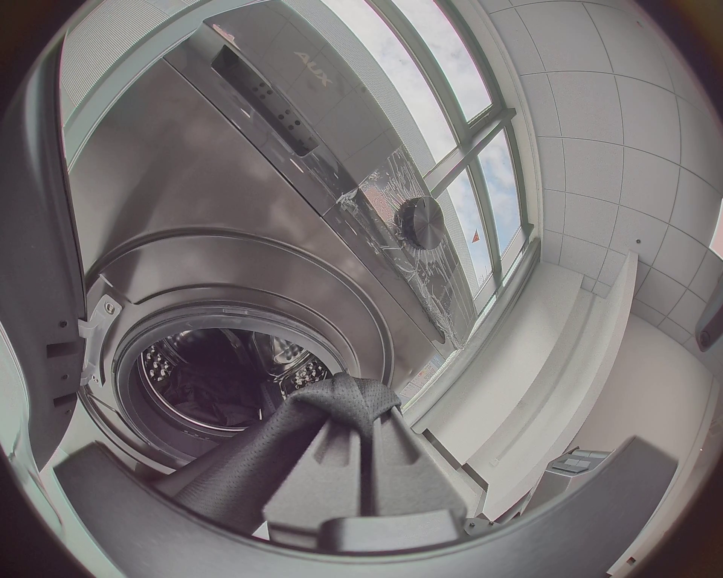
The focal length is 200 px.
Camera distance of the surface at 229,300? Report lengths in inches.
Approximately 6.1 inches
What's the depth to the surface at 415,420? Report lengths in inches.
Approximately 69.1 inches
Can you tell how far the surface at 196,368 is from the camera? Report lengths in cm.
Approximately 36.5 centimetres
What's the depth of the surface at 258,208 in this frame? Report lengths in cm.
Approximately 13.3 centimetres
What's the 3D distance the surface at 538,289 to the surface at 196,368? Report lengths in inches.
Approximately 119.2 inches
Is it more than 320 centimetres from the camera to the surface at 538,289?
No
